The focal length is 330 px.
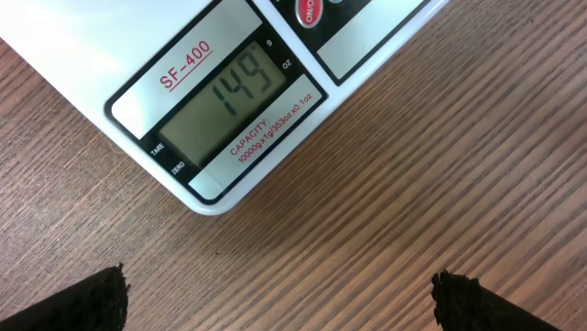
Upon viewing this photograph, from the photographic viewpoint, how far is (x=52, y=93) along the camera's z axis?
0.14 metres

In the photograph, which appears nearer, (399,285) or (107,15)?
(107,15)

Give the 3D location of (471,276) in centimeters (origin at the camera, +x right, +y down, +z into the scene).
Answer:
(9.9, 6.1, 18.3)

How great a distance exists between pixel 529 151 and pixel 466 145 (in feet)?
0.12

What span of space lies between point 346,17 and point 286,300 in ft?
0.44

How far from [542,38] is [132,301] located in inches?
9.41

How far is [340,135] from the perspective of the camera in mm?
159

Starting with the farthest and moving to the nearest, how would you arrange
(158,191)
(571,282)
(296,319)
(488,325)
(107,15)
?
(571,282) > (296,319) > (158,191) > (107,15) > (488,325)

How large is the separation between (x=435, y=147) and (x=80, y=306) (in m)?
0.16

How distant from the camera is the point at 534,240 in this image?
0.610ft

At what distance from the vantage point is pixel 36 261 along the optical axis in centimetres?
14.6

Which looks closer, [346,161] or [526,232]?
[346,161]

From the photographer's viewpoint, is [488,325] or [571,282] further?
[571,282]

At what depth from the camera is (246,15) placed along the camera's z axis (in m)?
0.12

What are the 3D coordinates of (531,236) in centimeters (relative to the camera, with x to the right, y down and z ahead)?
(13.3, 4.0, 18.5)

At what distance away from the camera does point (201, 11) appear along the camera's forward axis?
120 mm

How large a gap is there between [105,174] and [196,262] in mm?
58

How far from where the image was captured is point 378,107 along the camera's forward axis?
0.524ft

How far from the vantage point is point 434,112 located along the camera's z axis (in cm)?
16.5

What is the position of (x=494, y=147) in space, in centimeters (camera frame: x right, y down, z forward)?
(10.4, -0.9, 17.3)

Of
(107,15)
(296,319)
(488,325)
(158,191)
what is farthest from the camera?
(296,319)

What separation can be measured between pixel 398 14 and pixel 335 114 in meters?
0.05

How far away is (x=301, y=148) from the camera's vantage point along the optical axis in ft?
0.52
